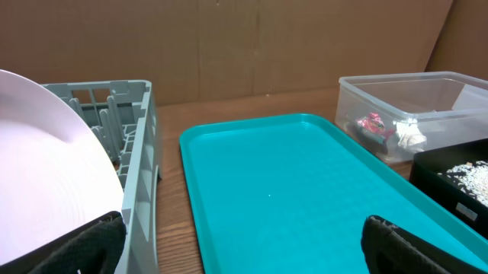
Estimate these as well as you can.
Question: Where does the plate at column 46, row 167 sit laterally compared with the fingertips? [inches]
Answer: left by 6.1 in

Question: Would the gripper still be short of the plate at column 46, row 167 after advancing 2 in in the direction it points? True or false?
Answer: true

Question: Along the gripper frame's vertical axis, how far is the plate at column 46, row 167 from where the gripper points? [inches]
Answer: down by 1.3 in

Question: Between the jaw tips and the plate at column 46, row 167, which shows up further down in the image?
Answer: the jaw tips

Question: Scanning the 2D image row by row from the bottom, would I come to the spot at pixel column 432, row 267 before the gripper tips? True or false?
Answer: true

